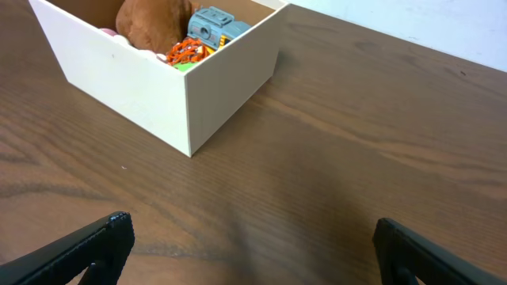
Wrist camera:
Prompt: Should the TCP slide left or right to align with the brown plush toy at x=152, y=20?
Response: The brown plush toy at x=152, y=20? left.

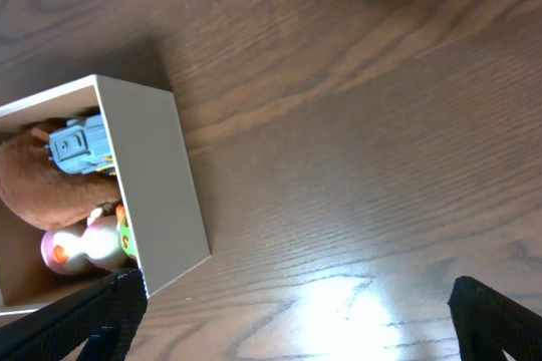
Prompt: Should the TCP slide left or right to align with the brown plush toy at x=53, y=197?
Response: The brown plush toy at x=53, y=197? left.

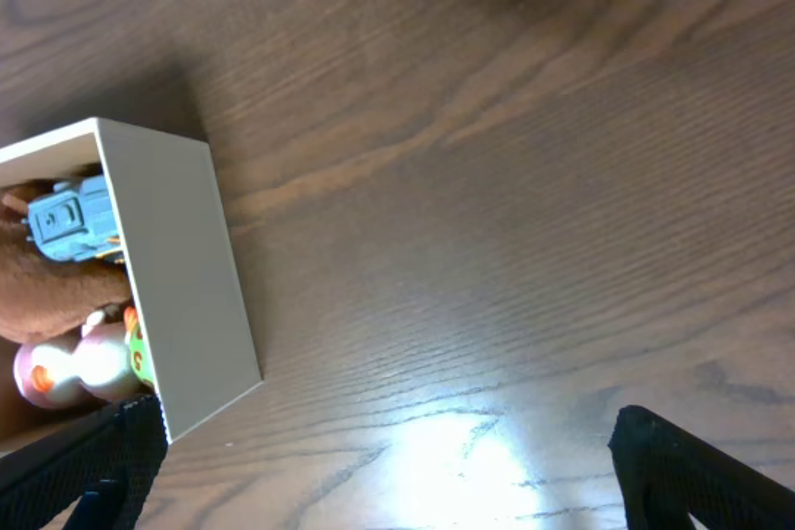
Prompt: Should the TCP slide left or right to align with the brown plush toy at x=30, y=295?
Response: The brown plush toy at x=30, y=295? left.

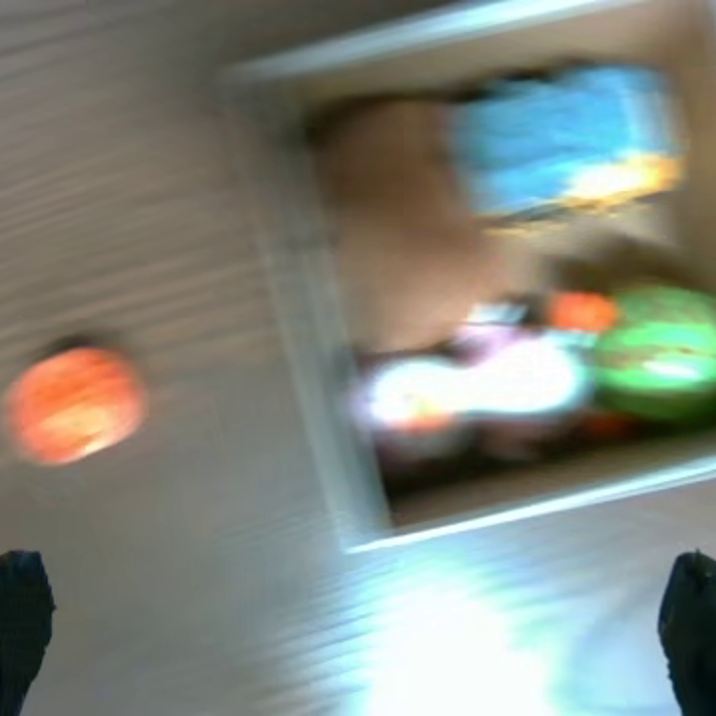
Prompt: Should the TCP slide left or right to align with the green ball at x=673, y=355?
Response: The green ball at x=673, y=355? right.

